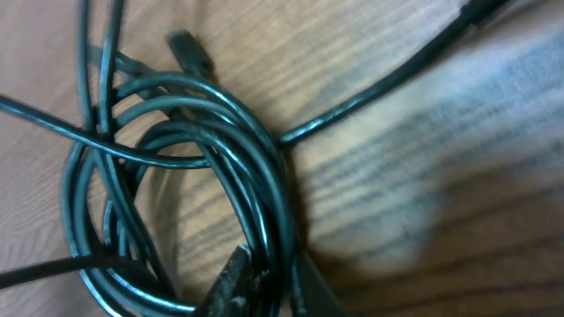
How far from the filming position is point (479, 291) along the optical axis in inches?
2.93

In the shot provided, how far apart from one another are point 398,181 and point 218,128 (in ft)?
0.199

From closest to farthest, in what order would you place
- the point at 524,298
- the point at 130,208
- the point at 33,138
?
1. the point at 524,298
2. the point at 130,208
3. the point at 33,138

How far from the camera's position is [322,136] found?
10.1cm

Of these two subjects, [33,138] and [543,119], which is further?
[33,138]

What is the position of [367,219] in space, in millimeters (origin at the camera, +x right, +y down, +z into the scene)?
(28, 20, 91)

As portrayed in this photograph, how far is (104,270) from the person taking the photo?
0.115m

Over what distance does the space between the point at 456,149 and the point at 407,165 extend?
0.54 inches

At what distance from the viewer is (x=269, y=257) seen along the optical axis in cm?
9.1

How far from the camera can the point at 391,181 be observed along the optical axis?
88 millimetres

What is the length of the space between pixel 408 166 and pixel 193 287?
0.106 m

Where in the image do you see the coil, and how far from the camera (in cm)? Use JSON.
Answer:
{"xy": [221, 132], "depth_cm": 9.8}

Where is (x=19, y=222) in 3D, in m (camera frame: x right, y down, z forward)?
(-0.224, 0.056, 0.244)

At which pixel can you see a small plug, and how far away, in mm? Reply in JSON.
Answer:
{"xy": [187, 51], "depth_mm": 129}

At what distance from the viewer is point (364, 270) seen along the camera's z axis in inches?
3.55

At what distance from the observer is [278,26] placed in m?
0.113

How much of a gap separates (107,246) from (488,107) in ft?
0.494

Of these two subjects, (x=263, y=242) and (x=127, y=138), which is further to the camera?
(x=127, y=138)

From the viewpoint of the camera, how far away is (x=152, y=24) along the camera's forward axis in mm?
158
